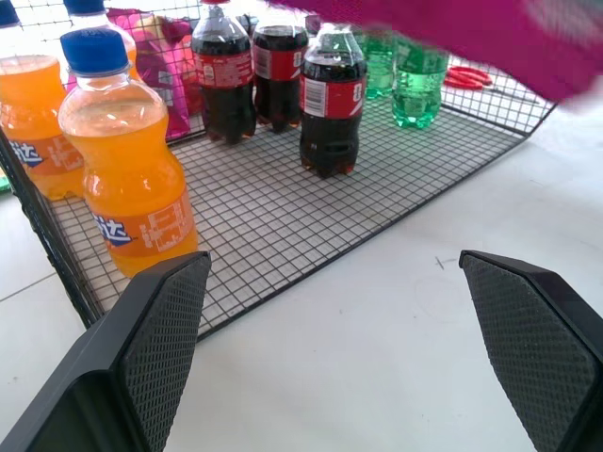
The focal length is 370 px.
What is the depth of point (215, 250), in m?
0.294
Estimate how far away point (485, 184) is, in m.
0.373
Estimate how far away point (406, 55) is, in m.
0.418
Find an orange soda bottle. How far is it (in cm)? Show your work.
Pixel: (111, 117)
Edges: (84, 159), (165, 132)
Apparent span = sqrt((165 - 84)**2 + (159 - 132)**2) = 85 px
True span ~ 4.7 cm
Distance = focal length * true span / apparent span = 370 * 4.7 / 85 = 20.5 cm
